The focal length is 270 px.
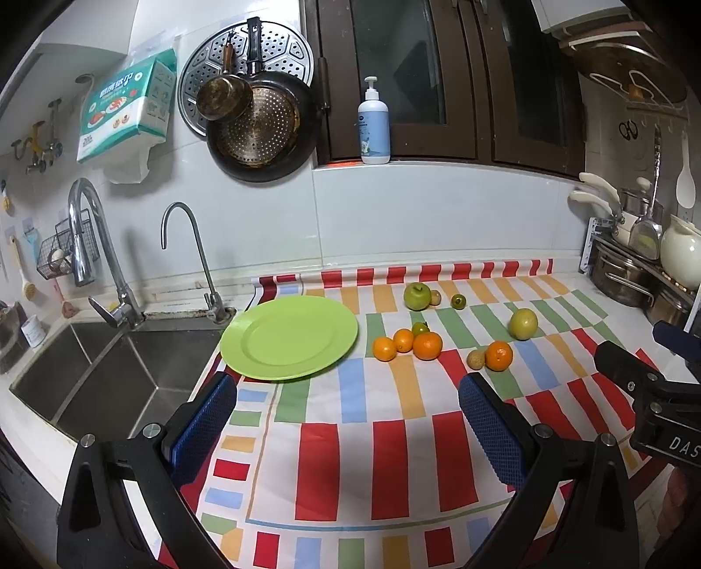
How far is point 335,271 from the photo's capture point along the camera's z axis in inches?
21.79

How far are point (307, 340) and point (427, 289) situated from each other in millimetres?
223

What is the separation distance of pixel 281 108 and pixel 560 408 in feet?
2.029

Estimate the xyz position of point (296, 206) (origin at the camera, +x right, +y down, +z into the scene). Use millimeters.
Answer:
(-102, -182, 509)

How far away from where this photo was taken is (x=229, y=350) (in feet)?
1.230

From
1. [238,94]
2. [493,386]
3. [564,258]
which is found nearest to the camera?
[493,386]

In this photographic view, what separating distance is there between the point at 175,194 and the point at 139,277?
27.2 centimetres

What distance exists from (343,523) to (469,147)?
0.694m

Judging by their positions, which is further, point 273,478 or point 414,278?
point 414,278

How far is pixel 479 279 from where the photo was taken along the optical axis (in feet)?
1.824

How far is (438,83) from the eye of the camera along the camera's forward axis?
43.6 centimetres

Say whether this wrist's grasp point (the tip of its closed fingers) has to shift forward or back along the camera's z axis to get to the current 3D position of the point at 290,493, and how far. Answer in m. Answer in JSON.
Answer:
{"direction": "forward", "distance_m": 0.074}

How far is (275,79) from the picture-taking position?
1.140 ft

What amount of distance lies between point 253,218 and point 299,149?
0.177 meters

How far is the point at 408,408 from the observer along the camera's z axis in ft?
0.950

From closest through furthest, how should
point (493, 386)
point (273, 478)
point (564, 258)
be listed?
point (273, 478), point (493, 386), point (564, 258)

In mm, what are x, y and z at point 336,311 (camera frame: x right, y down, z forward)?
(-19, 23, 460)

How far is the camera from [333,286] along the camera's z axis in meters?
0.570

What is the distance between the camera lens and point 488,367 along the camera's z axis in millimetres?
326

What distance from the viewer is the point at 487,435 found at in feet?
0.255

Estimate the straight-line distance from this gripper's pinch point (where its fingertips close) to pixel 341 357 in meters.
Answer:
0.252

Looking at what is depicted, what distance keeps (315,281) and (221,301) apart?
20.3 centimetres

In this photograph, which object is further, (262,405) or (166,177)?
(166,177)

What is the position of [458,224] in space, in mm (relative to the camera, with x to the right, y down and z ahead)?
(238, -157, 529)

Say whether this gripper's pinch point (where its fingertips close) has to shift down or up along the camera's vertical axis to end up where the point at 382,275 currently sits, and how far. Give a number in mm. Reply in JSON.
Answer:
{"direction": "up", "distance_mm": 81}

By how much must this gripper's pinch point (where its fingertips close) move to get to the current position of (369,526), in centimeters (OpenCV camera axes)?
(1.9, 16.5, 4.1)

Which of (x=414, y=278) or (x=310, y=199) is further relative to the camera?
(x=414, y=278)
